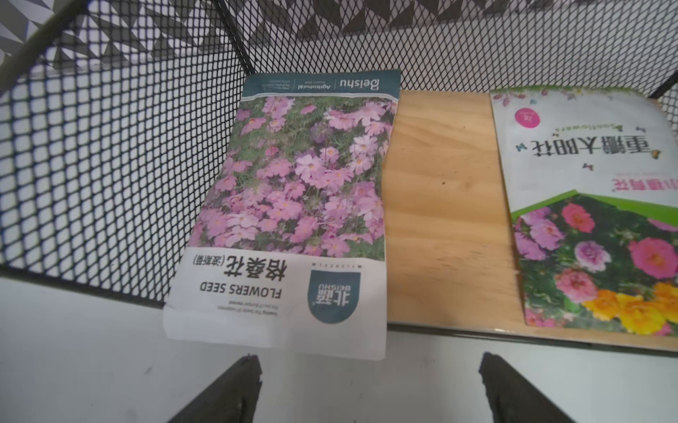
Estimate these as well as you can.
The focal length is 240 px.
Prompt: Point to a pink-flowered seed bag.
Response: column 293, row 204

Prompt: What is the distance between the camera and the surface at column 380, row 306?
Response: 127 mm

